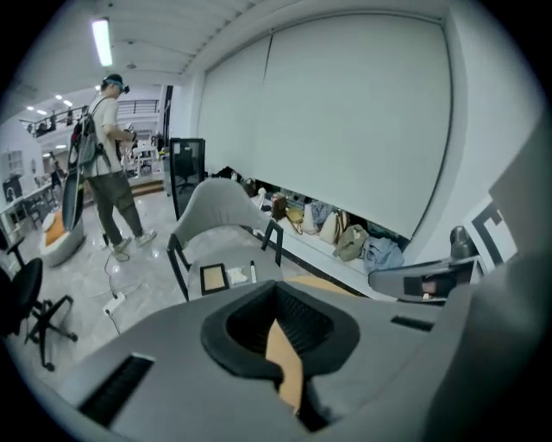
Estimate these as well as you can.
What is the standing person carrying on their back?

The person is carrying a backpack.

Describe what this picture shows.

A wide-angle view of a bright indoor workspace shows a grey chair with small items on its seat, a standing person wearing headgear, a large pale blind with bags piled beneath it, and dark gripper parts in the foreground.

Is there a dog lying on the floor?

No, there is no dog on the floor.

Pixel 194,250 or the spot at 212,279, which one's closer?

spot at 212,279

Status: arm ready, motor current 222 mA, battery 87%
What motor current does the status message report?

222 mA

